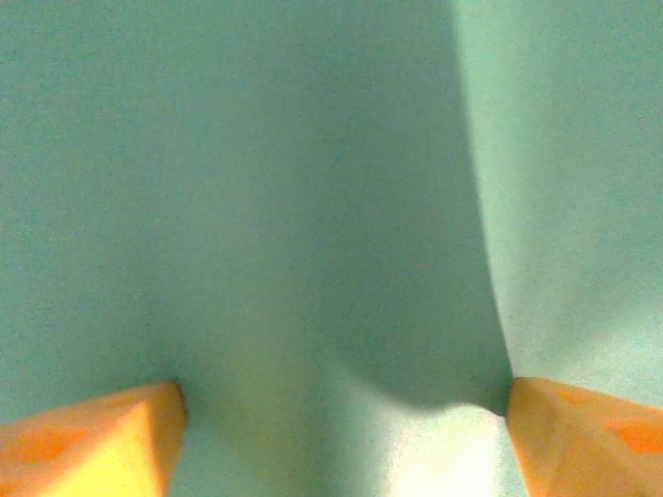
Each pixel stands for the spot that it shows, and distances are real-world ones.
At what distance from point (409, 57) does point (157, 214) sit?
0.180ft

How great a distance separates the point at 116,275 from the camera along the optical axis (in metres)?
0.08

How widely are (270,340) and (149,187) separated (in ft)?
0.13

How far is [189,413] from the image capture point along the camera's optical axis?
92mm

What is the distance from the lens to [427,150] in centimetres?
7.5

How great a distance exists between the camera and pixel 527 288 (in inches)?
3.27

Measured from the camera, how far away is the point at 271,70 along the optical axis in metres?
0.07

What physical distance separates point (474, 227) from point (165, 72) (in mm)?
64

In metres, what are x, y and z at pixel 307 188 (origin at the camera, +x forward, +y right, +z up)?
(0.077, -0.006, 0.011)

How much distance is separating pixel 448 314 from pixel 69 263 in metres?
0.08

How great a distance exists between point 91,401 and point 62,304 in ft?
0.07

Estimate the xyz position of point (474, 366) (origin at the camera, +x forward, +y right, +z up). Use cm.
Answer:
(8.9, 3.0, -2.6)

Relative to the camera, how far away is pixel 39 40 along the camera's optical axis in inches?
2.73

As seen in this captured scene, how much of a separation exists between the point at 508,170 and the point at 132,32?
0.234 ft

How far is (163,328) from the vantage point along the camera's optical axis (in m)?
0.09

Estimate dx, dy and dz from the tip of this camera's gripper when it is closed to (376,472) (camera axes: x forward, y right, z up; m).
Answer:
(0.004, 0.008, -0.019)

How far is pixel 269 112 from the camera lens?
7.3cm

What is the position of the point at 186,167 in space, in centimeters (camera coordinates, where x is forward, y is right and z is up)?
(7.6, -2.8, 1.5)

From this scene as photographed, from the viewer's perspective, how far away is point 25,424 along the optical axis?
7.0 cm

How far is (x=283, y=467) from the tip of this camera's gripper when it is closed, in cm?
2.3

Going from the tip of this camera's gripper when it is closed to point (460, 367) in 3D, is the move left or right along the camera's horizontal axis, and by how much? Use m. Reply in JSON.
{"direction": "right", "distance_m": 0.026}

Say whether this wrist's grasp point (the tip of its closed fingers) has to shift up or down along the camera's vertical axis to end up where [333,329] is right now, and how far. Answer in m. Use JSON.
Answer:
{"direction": "up", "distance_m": 0.018}
